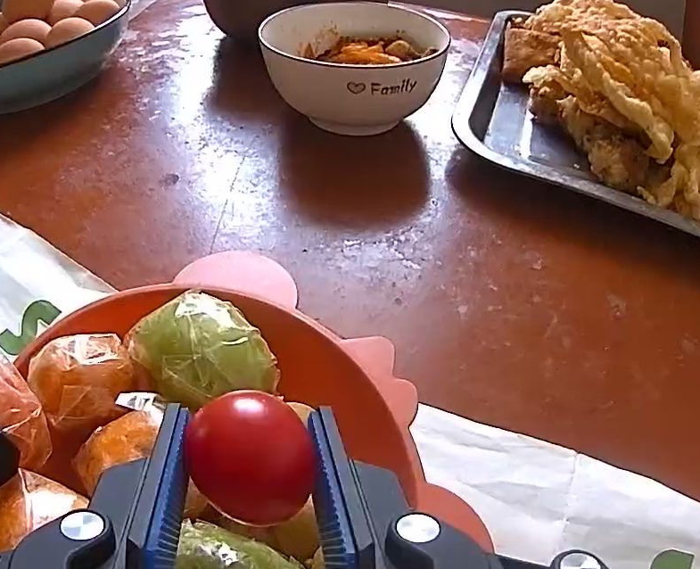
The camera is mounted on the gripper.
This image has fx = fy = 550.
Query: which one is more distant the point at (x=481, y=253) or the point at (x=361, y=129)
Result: the point at (x=361, y=129)
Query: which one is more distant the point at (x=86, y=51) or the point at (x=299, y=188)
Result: the point at (x=86, y=51)
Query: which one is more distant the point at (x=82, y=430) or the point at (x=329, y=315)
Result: the point at (x=329, y=315)
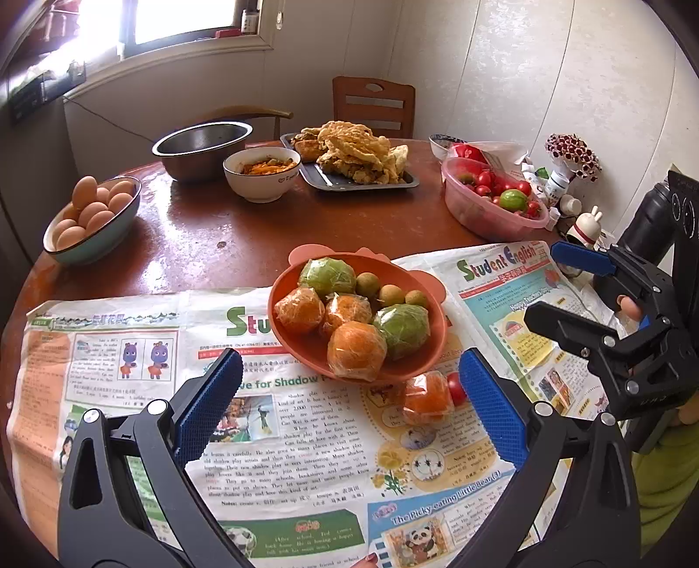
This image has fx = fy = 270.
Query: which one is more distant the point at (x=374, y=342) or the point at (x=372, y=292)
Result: the point at (x=372, y=292)
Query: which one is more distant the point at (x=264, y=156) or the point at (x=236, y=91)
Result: the point at (x=236, y=91)
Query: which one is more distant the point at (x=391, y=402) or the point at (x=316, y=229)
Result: the point at (x=316, y=229)
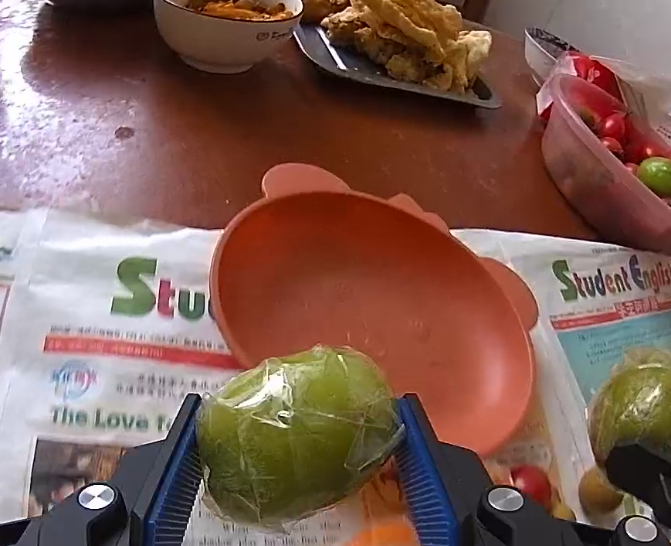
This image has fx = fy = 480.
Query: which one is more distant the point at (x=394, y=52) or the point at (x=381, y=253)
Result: the point at (x=394, y=52)
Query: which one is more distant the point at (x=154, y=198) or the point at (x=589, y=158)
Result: the point at (x=589, y=158)
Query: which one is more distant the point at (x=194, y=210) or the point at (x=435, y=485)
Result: the point at (x=194, y=210)
